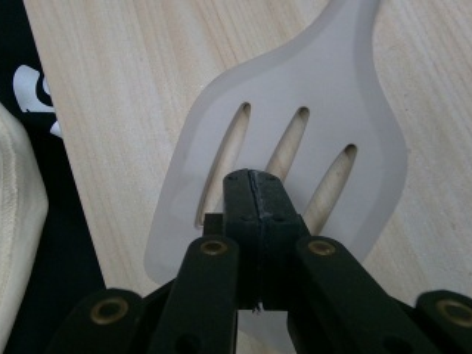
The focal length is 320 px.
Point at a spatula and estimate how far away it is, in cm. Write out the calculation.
Position in the image: (291, 117)
Opposite edges: (176, 150), (395, 123)
Span in pixels = sqrt((395 - 176)^2 + (150 - 123)^2) = 221 px
Real span: about 7.7 cm
Depth = focal length * real span / span in pixels = 320 * 7.7 / 221 = 11.1 cm
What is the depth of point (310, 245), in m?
0.071
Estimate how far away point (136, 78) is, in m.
0.129
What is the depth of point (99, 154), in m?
0.129
